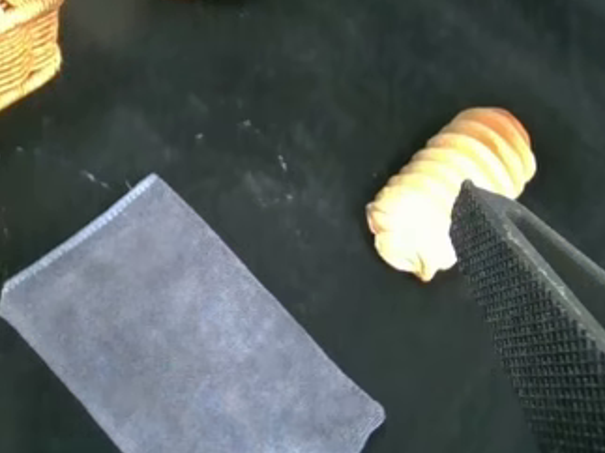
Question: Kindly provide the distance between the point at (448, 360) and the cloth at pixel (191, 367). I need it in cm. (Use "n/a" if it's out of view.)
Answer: 15.3 centimetres

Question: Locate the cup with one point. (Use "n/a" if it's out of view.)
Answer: n/a

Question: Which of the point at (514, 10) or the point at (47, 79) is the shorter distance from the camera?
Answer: the point at (47, 79)

